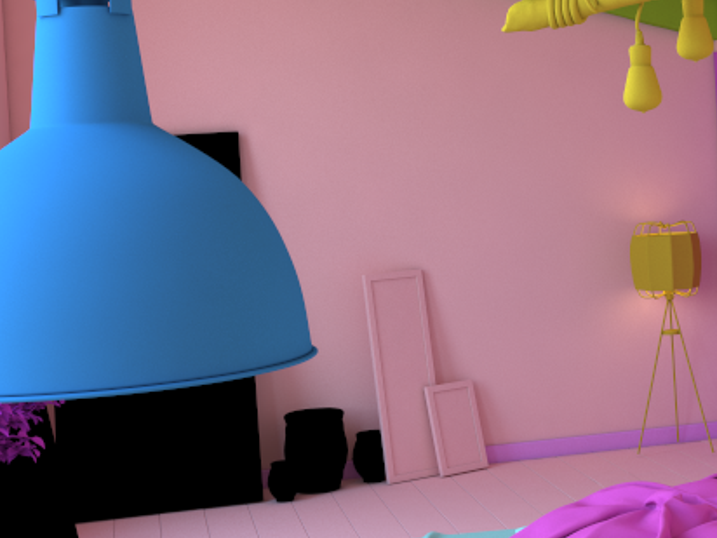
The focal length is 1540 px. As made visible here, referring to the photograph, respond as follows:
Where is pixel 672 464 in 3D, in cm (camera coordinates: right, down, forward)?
(194, 121, 947)

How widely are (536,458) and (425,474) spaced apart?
0.80 metres

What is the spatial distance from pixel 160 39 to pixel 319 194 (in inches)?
53.0

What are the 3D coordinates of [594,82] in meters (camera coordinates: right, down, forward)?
(1.53, -1.21, 9.93)

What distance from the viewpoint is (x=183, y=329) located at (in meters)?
1.79

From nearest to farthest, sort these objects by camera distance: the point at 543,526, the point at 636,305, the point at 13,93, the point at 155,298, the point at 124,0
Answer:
the point at 155,298 < the point at 124,0 < the point at 543,526 < the point at 13,93 < the point at 636,305

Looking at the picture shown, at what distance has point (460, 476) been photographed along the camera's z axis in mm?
9637

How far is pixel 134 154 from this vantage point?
188 centimetres

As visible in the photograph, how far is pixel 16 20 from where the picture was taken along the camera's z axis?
9.41 metres

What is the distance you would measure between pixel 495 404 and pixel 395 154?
1732mm

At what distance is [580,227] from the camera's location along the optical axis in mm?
9979

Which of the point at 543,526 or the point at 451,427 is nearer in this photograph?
the point at 543,526

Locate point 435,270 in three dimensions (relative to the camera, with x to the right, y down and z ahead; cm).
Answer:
(49, 1, 985)

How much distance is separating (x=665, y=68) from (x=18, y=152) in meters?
8.54

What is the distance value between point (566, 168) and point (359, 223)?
1.40 m

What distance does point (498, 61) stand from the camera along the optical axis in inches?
387

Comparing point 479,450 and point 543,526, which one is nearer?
point 543,526

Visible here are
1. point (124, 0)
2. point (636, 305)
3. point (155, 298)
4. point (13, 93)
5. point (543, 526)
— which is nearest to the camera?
point (155, 298)

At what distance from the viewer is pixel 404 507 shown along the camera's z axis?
8.89m

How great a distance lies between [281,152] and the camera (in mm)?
9680

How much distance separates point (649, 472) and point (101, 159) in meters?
7.82

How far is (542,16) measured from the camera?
4072mm
